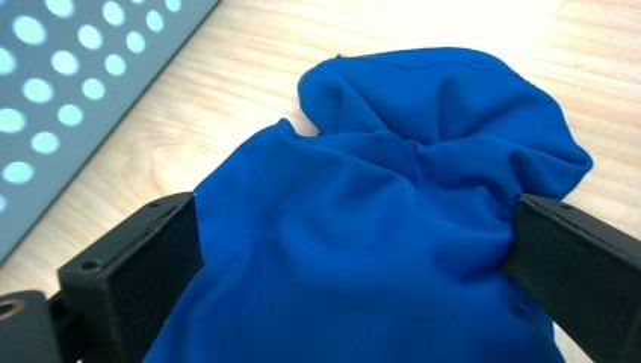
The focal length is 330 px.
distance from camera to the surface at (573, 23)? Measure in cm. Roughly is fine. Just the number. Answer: 15
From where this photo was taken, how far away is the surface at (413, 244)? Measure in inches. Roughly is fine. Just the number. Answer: 3
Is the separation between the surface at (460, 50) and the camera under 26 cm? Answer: Yes
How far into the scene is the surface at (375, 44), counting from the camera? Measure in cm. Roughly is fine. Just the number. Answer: 16
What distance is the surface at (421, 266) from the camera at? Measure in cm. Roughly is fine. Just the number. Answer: 7
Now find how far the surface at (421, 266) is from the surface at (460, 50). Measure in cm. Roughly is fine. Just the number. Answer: 8
